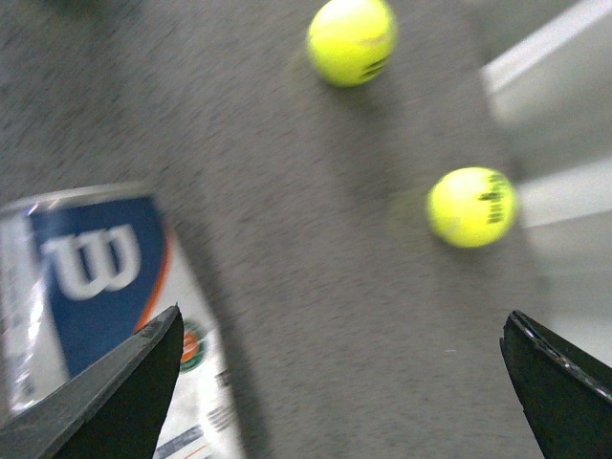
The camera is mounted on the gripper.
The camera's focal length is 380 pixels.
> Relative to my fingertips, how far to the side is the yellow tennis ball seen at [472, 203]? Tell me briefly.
127mm to the right, more or less.
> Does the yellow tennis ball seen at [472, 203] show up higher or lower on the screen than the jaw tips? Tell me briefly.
The yellow tennis ball seen at [472, 203] is higher in the 2D image.
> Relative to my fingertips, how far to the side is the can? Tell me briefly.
114mm to the left, more or less.
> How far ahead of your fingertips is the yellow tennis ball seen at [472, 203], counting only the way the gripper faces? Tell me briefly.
205mm forward.
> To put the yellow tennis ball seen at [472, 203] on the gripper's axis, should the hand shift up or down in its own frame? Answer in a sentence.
Go down.
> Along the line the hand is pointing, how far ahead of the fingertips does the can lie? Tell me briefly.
About 79mm.
